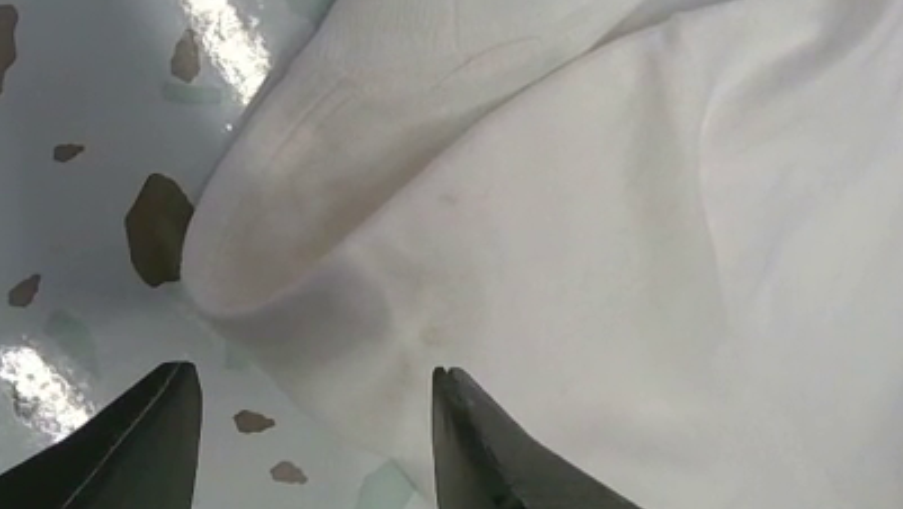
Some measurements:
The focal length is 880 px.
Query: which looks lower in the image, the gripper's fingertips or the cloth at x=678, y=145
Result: the gripper's fingertips
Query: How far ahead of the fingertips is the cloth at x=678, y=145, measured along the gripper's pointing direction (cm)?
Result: 5.7 centimeters
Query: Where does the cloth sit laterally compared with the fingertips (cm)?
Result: 7.6 centimeters right
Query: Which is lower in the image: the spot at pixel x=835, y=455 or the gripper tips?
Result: the spot at pixel x=835, y=455
